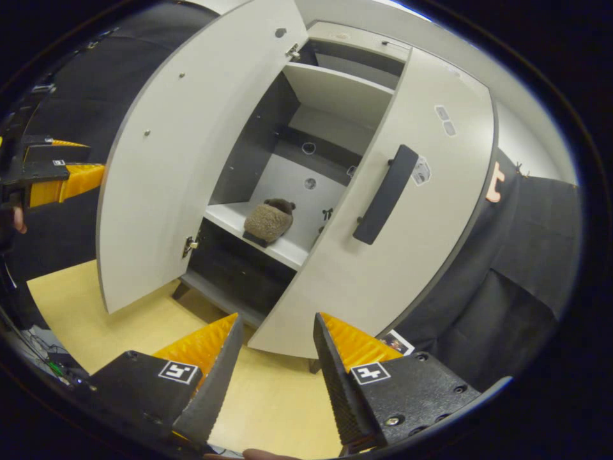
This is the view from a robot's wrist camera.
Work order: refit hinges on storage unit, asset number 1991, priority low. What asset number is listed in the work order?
The asset number listed is 1991.
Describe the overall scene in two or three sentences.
A pale cabinet stands with one door wide open, showing a fuzzy brown and dark object resting on a white shelf inside. Black gripper jaws with orange-yellow parts reach in from the bottom of the view, and another similar gripper is visible at the left. Dark fabric hangs in the background, and the floor is a light yellowish colour.
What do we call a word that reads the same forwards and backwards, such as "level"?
A word that reads the same in both directions is called a palindrome.
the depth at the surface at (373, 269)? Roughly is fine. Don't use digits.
thirty-one centimetres
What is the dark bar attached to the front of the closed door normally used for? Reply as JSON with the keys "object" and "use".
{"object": "door handle", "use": "pulling the door open or pushing it closed"}
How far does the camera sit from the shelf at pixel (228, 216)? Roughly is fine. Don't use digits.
forty-three centimetres
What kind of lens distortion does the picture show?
Strong fisheye curvature with dark edges
